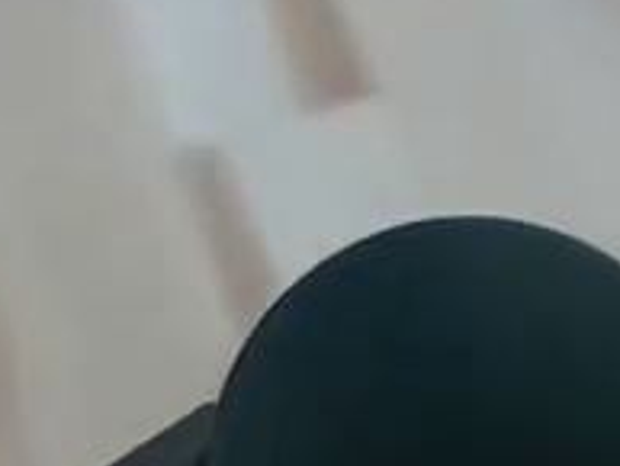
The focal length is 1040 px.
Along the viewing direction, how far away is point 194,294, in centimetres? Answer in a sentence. The camera sees point 194,294 at a depth of 21.1 centimetres.
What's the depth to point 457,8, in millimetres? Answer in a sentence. Point 457,8 is at a depth of 236 millimetres.
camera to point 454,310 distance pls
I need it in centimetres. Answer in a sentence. The range from the camera to point 454,310 is 8.9 centimetres.
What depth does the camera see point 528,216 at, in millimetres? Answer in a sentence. From the viewpoint of this photo, point 528,216 is 218 millimetres away.
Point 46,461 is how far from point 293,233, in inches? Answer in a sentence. Point 46,461 lies at a distance from point 293,233 of about 2.6 inches.
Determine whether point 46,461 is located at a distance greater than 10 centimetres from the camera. yes
